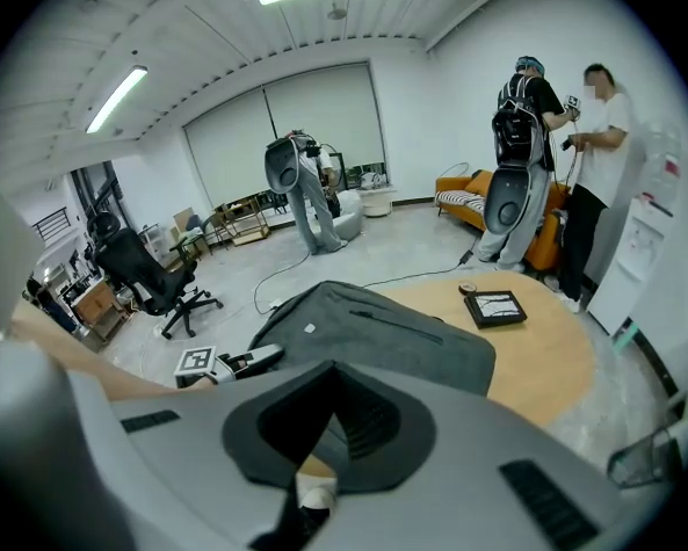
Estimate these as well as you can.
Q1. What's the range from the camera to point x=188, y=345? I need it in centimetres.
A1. It's about 105.1 centimetres away.

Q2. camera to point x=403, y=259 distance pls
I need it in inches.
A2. Approximately 58.4 inches.

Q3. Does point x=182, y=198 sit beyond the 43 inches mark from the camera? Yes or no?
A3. yes

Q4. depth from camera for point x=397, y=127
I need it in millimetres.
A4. The depth is 2161 millimetres.

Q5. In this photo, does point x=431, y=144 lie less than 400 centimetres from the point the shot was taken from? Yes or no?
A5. yes

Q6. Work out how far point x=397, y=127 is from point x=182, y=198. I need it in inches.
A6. About 157.1 inches, straight-line.

